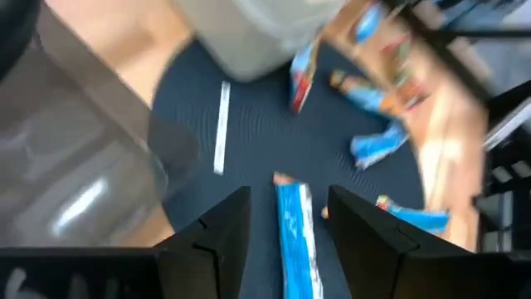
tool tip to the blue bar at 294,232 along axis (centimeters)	11.1
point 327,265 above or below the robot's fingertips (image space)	below
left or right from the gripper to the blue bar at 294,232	right
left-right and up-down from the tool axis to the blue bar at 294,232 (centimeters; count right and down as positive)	1.5, 9.9
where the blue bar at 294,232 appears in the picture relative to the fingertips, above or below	below
